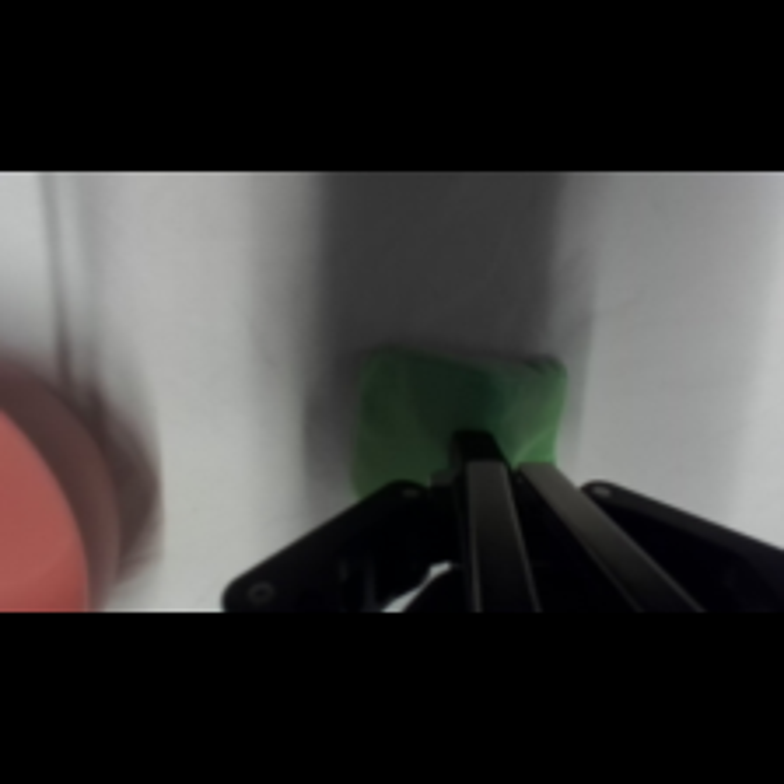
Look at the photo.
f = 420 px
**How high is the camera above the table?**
Approximately 19.8cm.

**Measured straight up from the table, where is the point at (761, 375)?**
Approximately 0.0cm.

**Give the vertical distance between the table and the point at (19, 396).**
Approximately 1.8cm.

